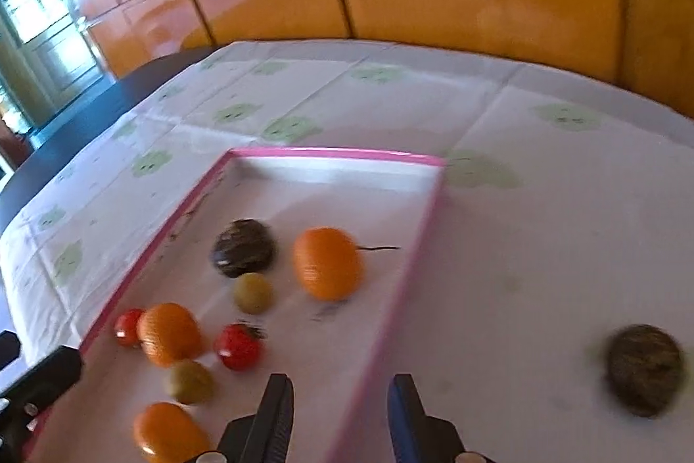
The small tan round fruit at <251, 291> is how far from the tray at <379, 196> (centimeters)? A rough figure will do. Format: JSON
Answer: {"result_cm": 11}
Could a parallel gripper set to 4 centimetres close around the small tan round fruit at <251, 291>? Format: JSON
Answer: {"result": true}
Which is closer to where the photo was taken from, the tray or the small tan round fruit at <251, 291>? Format: JSON
Answer: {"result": "small tan round fruit"}
